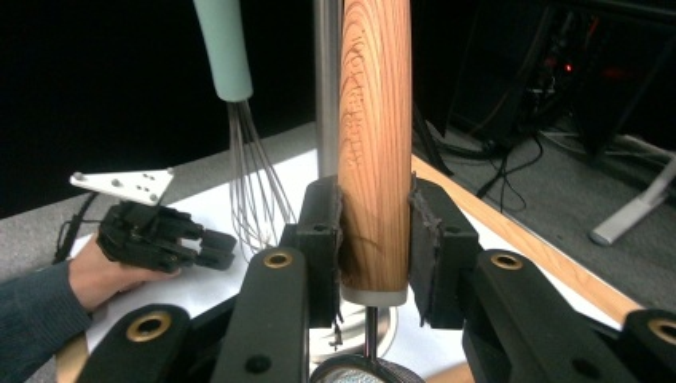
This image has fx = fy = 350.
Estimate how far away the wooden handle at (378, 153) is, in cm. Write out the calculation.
True span ≈ 2.1 cm
Opposite edges: (340, 153), (410, 153)
Apparent span = 410 - 340 = 70 px
Distance from the camera = focal length × true span / apparent span = 350 × 2.1 / 70 = 10.5 cm
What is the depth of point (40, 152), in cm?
113.4
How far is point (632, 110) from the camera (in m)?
1.273
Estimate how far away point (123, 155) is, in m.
1.289
